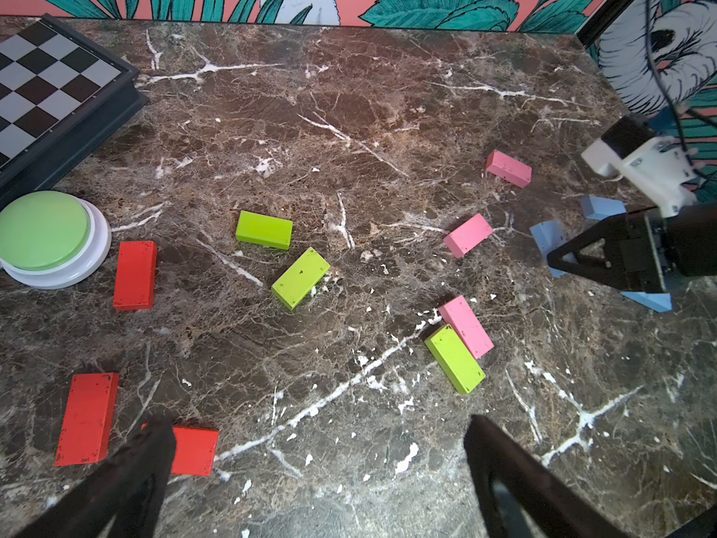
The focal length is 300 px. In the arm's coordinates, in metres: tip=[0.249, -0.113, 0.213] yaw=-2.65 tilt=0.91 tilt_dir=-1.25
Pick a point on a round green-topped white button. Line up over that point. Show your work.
Round green-topped white button: pixel (42, 234)
Where the gripper would land: (272, 416)
Offset right in the picture: about -0.210 m
Offset up in the picture: about 0.135 m
Picture right, in the arm's axes = (cos(yaw), sin(yaw)) = (cos(-2.65), sin(-2.65)) = (-0.882, -0.472)
Picture up, in the arm's axes = (-sin(yaw), cos(yaw)) = (0.472, -0.882)
Move = offset right * picture right + offset up * picture up = -0.210 * (-0.882, -0.472) + 0.135 * (0.472, -0.882) = (0.249, -0.020) m
Goal = tip + move = (0.249, -0.113) + (0.249, -0.020) = (0.498, -0.133) m
Length of the move = sqrt(0.249^2 + (-0.020)^2) = 0.250 m
Already lined up (within 0.02 m)? 0.250 >= 0.02, so no
